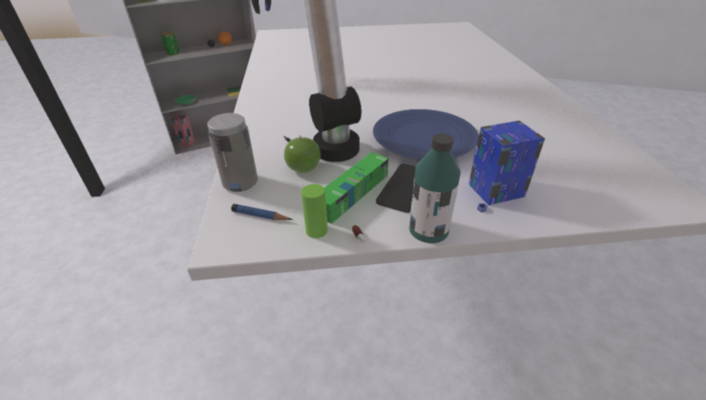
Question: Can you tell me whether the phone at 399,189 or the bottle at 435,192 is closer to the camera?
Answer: The nearer one is the bottle.

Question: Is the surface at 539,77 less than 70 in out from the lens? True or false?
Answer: True.

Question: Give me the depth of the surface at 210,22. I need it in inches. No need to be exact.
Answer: That's 91 in.

